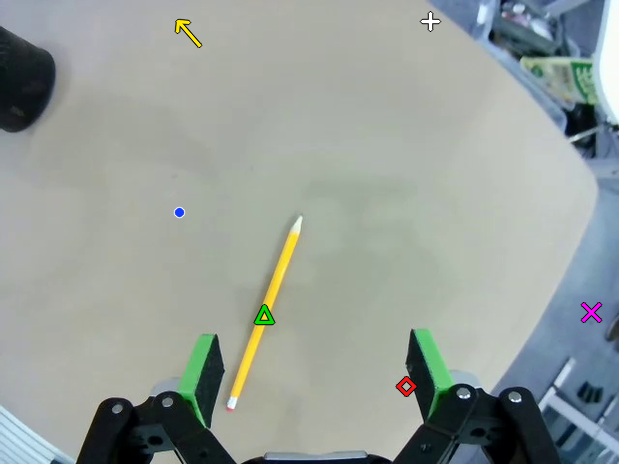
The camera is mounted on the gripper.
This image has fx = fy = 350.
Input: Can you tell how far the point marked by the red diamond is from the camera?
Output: Roughly 31.1 centimetres from the viewpoint.
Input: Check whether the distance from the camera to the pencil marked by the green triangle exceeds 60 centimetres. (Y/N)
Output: N.
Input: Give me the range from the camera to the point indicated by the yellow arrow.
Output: Close to 23.6 centimetres.
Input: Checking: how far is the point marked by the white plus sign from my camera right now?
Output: About 26.3 centimetres.
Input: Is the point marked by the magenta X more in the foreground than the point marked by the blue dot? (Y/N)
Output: N.
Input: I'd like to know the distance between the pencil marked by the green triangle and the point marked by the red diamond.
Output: Just about 15.8 centimetres.
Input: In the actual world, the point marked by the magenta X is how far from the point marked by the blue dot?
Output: approx 212.5 centimetres
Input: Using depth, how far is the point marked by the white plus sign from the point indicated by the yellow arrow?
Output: It comes to 22.1 centimetres.
